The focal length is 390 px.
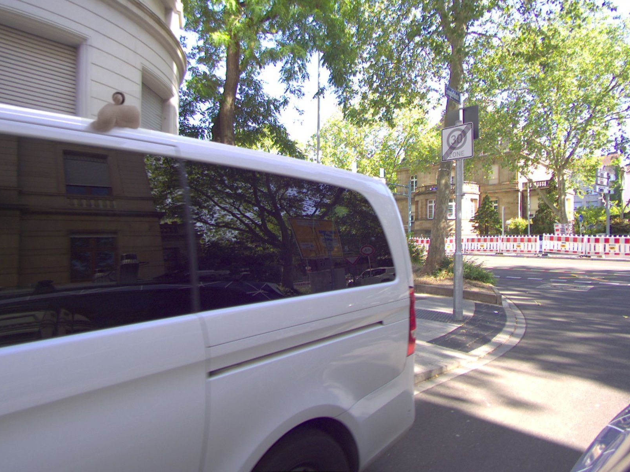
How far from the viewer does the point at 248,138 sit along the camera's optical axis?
1361mm

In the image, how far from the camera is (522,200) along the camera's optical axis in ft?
147

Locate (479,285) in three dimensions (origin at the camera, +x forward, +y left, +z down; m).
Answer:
(9.71, -4.03, 1.16)

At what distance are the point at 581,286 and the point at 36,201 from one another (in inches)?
515

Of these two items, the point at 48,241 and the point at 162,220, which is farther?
the point at 162,220

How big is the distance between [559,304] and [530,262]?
36.3 ft

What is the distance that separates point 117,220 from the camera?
1207mm

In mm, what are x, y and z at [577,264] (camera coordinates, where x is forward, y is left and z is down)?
(17387, -11439, 1181)

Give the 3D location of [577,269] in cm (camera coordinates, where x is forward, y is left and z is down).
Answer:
(1540, -1014, 125)

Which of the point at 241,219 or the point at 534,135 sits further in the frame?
the point at 534,135

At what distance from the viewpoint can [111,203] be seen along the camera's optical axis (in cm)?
123

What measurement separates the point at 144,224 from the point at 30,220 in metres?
0.30

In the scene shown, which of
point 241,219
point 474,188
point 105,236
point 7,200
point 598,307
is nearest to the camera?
point 7,200

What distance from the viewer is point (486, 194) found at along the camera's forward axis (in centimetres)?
4214

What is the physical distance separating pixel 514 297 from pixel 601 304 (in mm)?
1605

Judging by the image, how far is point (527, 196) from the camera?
44826 mm

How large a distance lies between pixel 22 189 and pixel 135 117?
1.32 feet

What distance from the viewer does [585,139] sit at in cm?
3337

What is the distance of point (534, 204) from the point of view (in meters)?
44.7

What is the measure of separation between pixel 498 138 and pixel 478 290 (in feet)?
121

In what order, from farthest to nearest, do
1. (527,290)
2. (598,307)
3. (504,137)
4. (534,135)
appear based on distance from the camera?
(504,137)
(534,135)
(527,290)
(598,307)

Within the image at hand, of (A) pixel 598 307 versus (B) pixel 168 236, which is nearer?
(B) pixel 168 236

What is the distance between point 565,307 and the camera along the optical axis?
8.25 m
